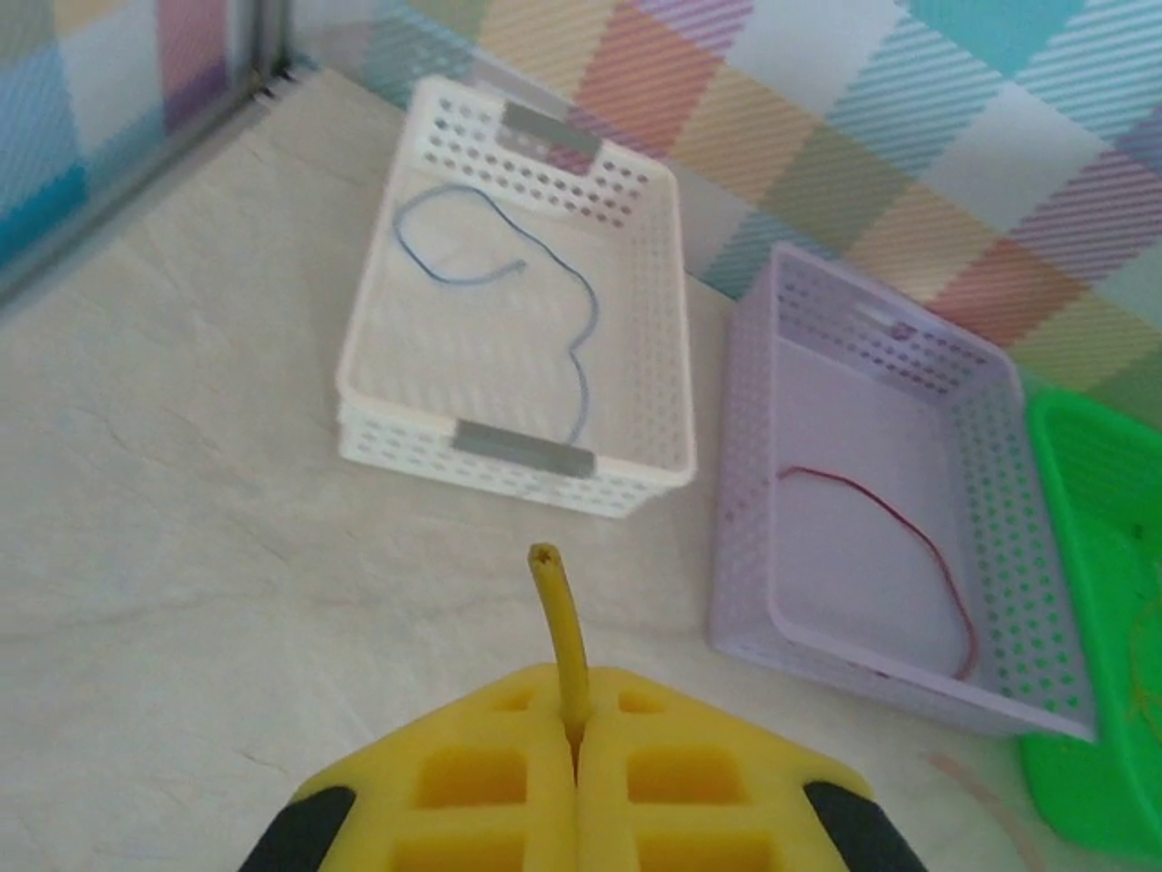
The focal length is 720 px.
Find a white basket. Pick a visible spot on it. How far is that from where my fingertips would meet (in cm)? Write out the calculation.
Where the fingertips would meet: at (576, 708), depth ~ 9.3 cm
White basket: at (458, 376), depth ~ 48.8 cm
Forward = object depth - fingertip depth = 48.8 - 9.3 = 39.5 cm
Right of the fingertips ~ -7.8 cm
Down from the fingertips ~ -7.7 cm
Straight-line distance = sqrt(forward**2 + right**2 + down**2) = sqrt(39.5**2 + (-7.8)**2 + (-7.7)**2) = 41.0 cm
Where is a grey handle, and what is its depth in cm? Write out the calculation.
Position in the image: (541, 455)
Edges: (454, 433), (595, 468)
Size in pixels = sqrt((595 - 454)**2 + (468 - 433)**2) = 145 px
Actual size ~ 7.9 cm
Depth = focal length * actual size / size in pixels = 720 * 7.9 / 145 = 39.2 cm
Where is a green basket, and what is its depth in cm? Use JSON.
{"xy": [1099, 791], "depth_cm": 43.7}
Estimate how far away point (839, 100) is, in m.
0.520
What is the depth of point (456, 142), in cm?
54.8
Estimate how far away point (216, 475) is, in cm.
39.6
